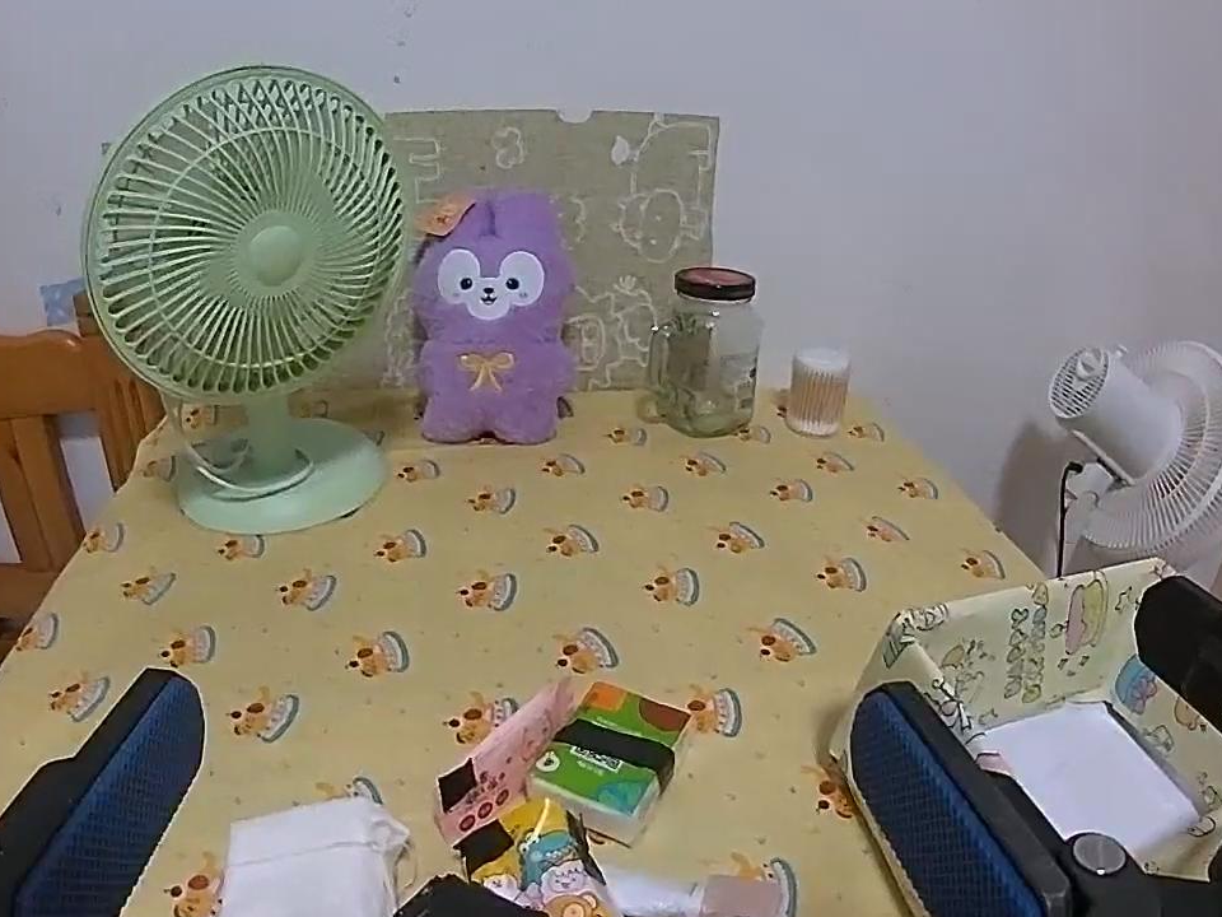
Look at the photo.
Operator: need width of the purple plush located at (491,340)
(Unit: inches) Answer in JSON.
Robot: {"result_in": 5.0}
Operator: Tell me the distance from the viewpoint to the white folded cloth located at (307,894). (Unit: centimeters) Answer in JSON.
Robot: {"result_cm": 26.1}
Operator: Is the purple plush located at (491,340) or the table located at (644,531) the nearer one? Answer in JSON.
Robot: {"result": "table"}
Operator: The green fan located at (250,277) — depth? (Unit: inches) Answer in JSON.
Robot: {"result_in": 16.9}
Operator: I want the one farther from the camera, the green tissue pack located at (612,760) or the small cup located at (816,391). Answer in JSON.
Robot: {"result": "small cup"}
